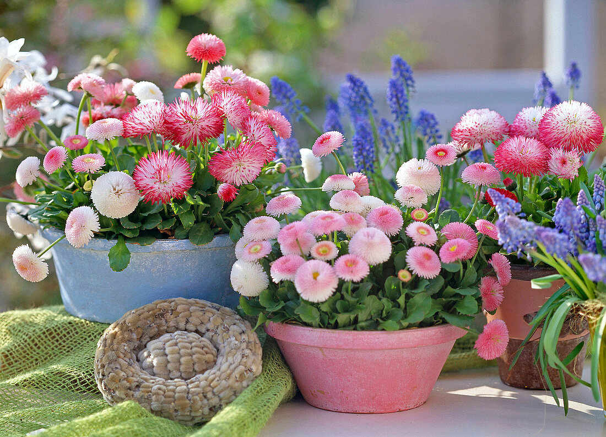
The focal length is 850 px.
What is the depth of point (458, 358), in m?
1.120
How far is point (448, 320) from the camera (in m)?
0.911
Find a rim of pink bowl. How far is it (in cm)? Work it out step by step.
Position in the image: (363, 336)
Endpoints: (265, 329), (461, 336)
Span in the image = sqrt((461 - 265)^2 + (336 - 329)^2) = 196 px
True span ≈ 21.2 cm
Depth = focal length * true span / span in the image = 850 * 21.2 / 196 = 91.9 cm
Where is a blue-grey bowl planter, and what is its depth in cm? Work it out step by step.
Position in the image: (141, 275)
Endpoints: (58, 278), (231, 268)
Span in the image = sqrt((231 - 58)^2 + (278 - 268)^2) = 173 px
True span ≈ 21.0 cm
Depth = focal length * true span / span in the image = 850 * 21.0 / 173 = 103.2 cm
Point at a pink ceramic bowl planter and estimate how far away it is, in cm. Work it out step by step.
Position in the image: (365, 364)
Endpoints: (287, 362), (442, 366)
Span in the image = sqrt((442 - 287)^2 + (366 - 362)^2) = 155 px
True span ≈ 17.1 cm
Depth = focal length * true span / span in the image = 850 * 17.1 / 155 = 93.8 cm
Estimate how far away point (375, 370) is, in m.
0.924
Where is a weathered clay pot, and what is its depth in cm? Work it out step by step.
Position in the image: (521, 328)
Endpoints: (520, 265), (545, 388)
Span in the image = sqrt((545 - 520)^2 + (388 - 265)^2) = 126 px
True span ≈ 14.9 cm
Depth = focal length * true span / span in the image = 850 * 14.9 / 126 = 100.5 cm
